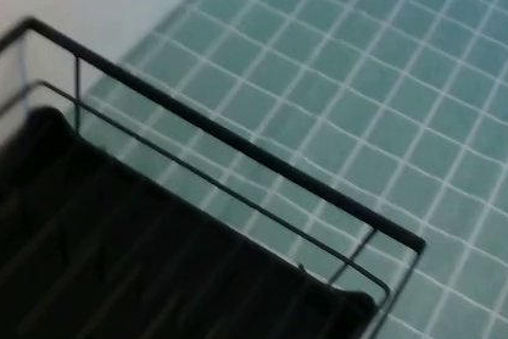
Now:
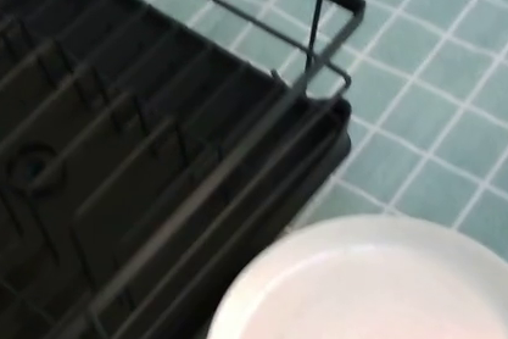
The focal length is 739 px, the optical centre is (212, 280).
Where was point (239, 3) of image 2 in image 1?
[244, 188]
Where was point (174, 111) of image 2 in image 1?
[213, 304]
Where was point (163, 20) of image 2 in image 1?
[187, 210]
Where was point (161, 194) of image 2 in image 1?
out of view
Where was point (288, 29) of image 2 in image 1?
[293, 215]
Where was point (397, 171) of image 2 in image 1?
out of view
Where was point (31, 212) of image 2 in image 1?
out of view
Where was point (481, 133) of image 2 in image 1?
[479, 320]
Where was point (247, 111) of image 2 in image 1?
[281, 303]
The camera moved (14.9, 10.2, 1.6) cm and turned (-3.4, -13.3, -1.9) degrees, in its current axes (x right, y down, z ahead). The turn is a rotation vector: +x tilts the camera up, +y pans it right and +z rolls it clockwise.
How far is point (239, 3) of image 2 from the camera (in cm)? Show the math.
Same point in image 1: (244, 188)
Lens distortion: small
With the camera's turn undone = (244, 188) rotated by (3.4, 13.3, 1.9) degrees = (426, 143)
Disparity in x = 426 - 239 = 187 px
Pixels from centre = 426 - 212 = 214 px
Depth = (focal length * move right - pixels from centre * move ahead) / disparity = (739 * 14.9 - 214 * 1.6) / 187 = (11011.1 - 342.4) / 187 = 10668.7 / 187 = 57.1 cm
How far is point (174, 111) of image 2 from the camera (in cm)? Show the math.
Same point in image 1: (213, 304)
Lens distortion: small
With the camera's turn undone = (213, 304) rotated by (3.4, 13.3, 1.9) degrees = (388, 263)
Disparity in x = 388 - 174 = 214 px
Pixels from centre = 388 - 212 = 176 px
Depth = (focal length * move right - pixels from centre * move ahead) / disparity = (739 * 14.9 - 176 * 1.6) / 214 = (11011.1 - 281.6) / 214 = 10729.5 / 214 = 50.1 cm
